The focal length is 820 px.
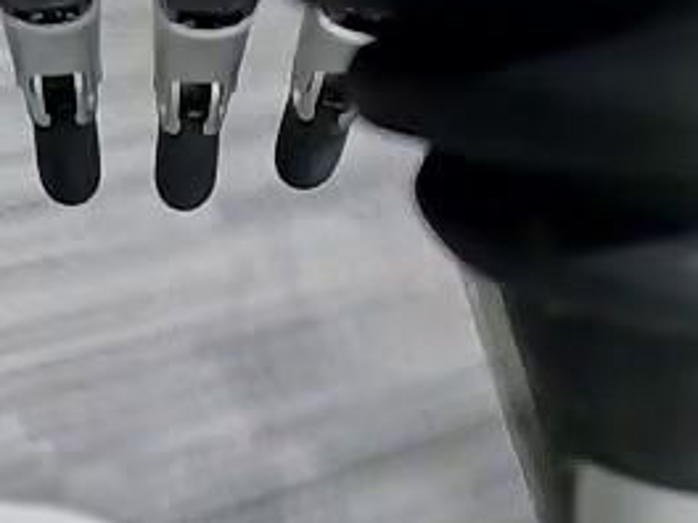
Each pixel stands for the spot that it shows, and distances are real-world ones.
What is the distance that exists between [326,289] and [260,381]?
0.110 metres

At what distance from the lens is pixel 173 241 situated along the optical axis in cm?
69.6

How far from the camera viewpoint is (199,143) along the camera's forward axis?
164 millimetres

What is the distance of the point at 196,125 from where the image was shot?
0.516 ft

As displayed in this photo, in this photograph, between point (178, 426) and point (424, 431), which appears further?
point (424, 431)

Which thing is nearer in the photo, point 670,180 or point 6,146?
point 670,180

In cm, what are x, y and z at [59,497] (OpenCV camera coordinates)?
(-22.2, 18.2, 59.4)

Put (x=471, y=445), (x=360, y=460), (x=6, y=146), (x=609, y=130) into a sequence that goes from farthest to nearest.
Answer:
(x=471, y=445) > (x=360, y=460) > (x=6, y=146) > (x=609, y=130)

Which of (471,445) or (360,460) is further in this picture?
(471,445)

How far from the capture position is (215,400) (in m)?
0.681

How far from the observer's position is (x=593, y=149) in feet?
0.203

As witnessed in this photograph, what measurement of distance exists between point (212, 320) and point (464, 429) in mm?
272

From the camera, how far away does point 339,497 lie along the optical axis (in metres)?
0.721

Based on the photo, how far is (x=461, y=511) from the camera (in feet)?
2.570

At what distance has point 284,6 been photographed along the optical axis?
806 millimetres

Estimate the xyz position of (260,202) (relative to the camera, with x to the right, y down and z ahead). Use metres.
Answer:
(-0.080, -0.053, 0.749)

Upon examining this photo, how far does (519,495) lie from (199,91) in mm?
747

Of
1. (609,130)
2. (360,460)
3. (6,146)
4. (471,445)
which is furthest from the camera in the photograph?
(471,445)

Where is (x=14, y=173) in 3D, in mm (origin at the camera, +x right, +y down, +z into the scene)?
(-267, -73, 638)

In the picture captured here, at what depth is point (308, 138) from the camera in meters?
0.168

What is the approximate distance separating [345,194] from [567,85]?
2.426ft

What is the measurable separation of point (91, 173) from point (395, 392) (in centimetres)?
61.7

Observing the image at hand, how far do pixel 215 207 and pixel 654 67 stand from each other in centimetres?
68.2
